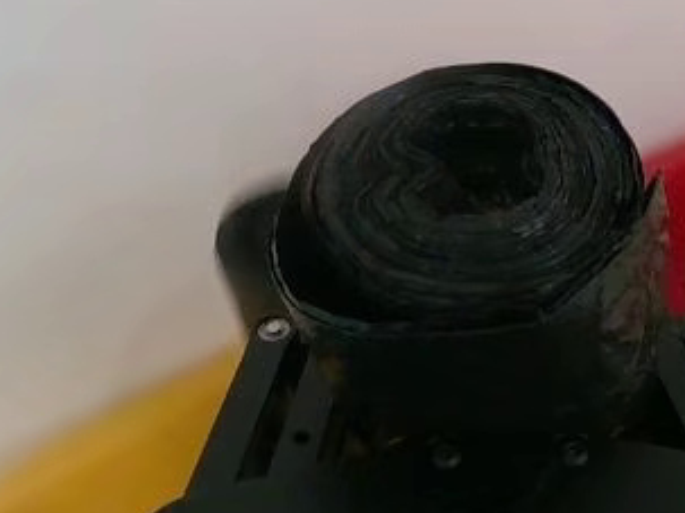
between the spot at (503, 360) and the spot at (1, 340) which is further from camera
Use a full sentence. Between the spot at (503, 360) and the spot at (1, 340), the greater distance from the camera belongs to the spot at (1, 340).
between the spot at (559, 242) and the spot at (439, 21) which is further from camera
Use a full sentence. Between the spot at (559, 242) and the spot at (439, 21), the greater distance from the camera belongs to the spot at (439, 21).
between the spot at (82, 32) and the spot at (401, 145) which is further from camera
Use a full sentence. Between the spot at (82, 32) and the spot at (401, 145), the greater distance from the camera belongs to the spot at (82, 32).
What's the z-distance of the spot at (588, 229) from the camera? Roughly is fine. Use a full sentence. Looking through the camera, the spot at (588, 229) is about 11 cm away.
